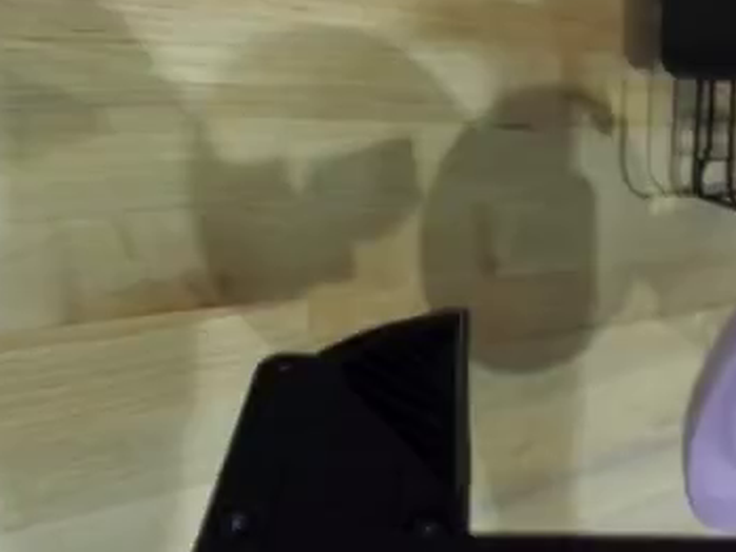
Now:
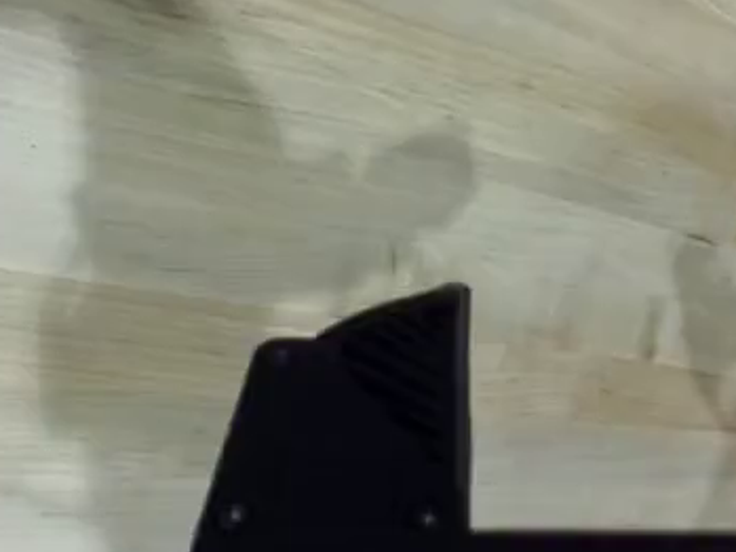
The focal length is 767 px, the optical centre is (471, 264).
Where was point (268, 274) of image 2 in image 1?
out of view
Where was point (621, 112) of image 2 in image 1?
[378, 2]
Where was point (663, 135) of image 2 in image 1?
[441, 19]
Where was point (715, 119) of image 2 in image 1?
out of view
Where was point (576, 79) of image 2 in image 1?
out of view
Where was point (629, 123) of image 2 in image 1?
[393, 13]
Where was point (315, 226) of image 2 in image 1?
[2, 231]
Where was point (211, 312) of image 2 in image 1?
out of view
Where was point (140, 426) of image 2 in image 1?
out of view
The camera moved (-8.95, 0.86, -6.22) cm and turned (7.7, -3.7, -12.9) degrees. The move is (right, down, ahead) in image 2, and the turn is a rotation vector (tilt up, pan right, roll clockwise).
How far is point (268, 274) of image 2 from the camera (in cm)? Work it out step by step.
Same point in image 1: out of view, so can't triangulate
Depth by eye ≈ 38.3 cm
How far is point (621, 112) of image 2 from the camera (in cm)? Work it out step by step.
Same point in image 1: (378, 2)
Lens distortion: small
Without the rotation = (378, 2) rotated by (-7.7, 3.7, 12.9) degrees = (477, 105)
Disparity in x = 477 - 621 = -144 px
Pixels from centre = 477 - 471 = 6 px
Depth = (focal length · move right - pixels from centre · move ahead) / disparity = (767 · (-8.95) - 6 · (-6.22)) / (-144) = (-6864.65 - (-37.32)) / (-144) = -6827.33 / (-144) = 47.4 cm
